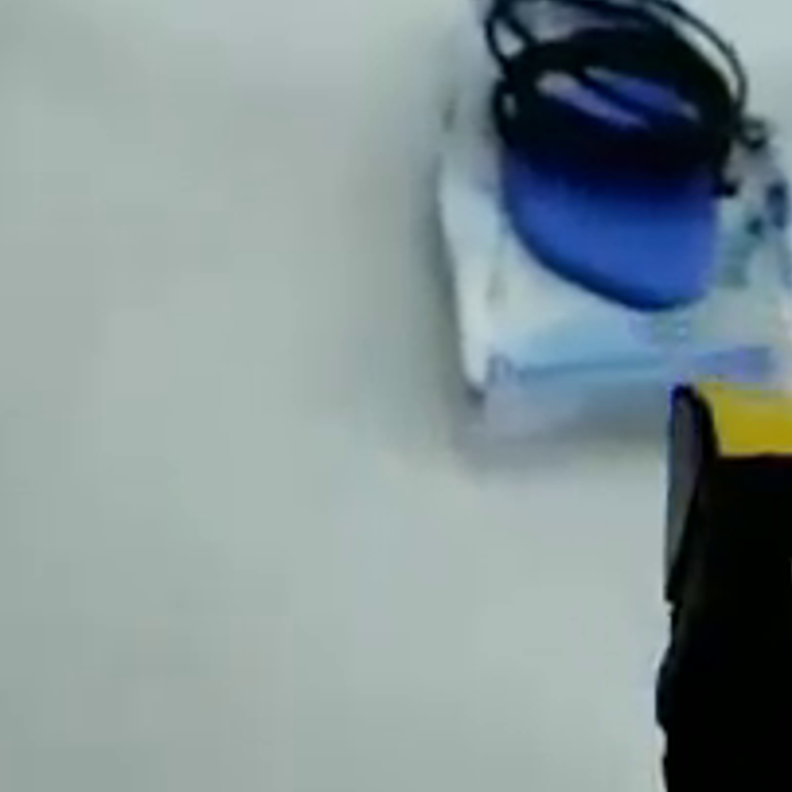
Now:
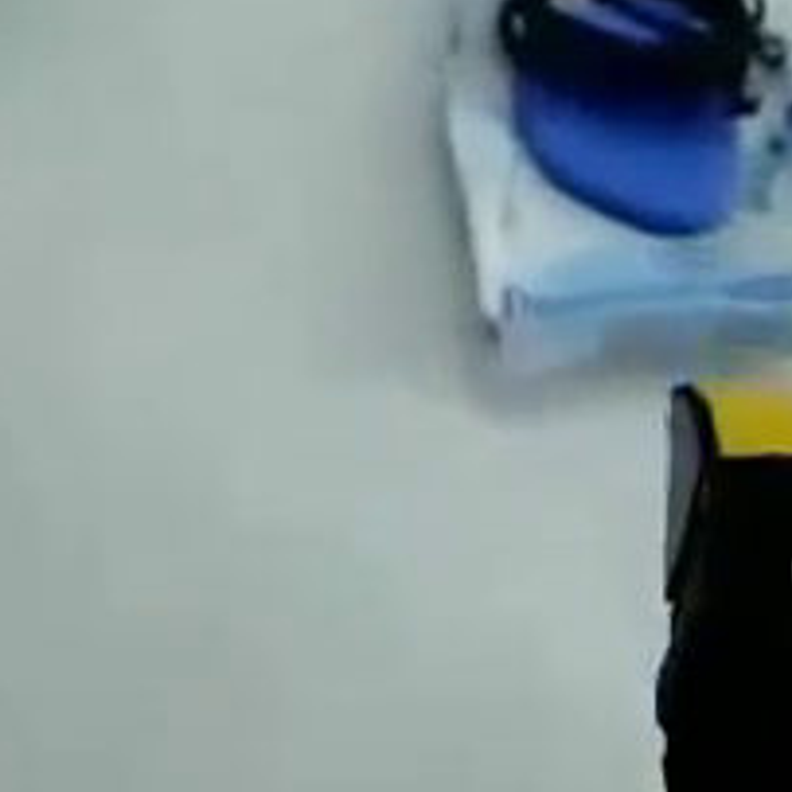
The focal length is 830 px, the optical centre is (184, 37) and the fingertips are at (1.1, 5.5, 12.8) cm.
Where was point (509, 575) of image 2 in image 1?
[489, 626]
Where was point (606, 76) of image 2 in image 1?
[593, 156]
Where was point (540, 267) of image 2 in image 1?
[524, 336]
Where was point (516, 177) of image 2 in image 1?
[503, 251]
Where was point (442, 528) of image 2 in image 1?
[425, 580]
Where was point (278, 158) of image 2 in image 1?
[272, 223]
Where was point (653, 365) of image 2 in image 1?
[630, 431]
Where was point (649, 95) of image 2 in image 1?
[635, 175]
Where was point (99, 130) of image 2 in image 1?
[91, 185]
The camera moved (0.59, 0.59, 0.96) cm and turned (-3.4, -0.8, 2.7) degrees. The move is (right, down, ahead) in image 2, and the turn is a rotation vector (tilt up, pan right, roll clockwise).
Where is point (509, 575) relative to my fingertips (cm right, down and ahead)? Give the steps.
Same point in image 1: (489, 626)
Lens distortion: too large to triangulate
Depth by eye ~ 15.0 cm
Right of the camera ~ 7.4 cm
Down from the camera ~ 12.4 cm
From the fingertips = (right, down, depth) - fingertips = (7.4, 12.4, 15.0) - (1.1, 5.5, 12.8) = (6.3, 6.9, 2.2) cm
Between the fingers? no
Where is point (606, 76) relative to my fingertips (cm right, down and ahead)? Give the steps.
Same point in image 1: (593, 156)
Lens distortion: too large to triangulate
Depth by eye ~ 24.1 cm
Right of the camera ~ 13.5 cm
Down from the camera ~ 1.2 cm
From the fingertips = (right, down, depth) - fingertips = (13.5, 1.2, 24.1) - (1.1, 5.5, 12.8) = (12.4, -4.3, 11.3) cm
Between the fingers? no
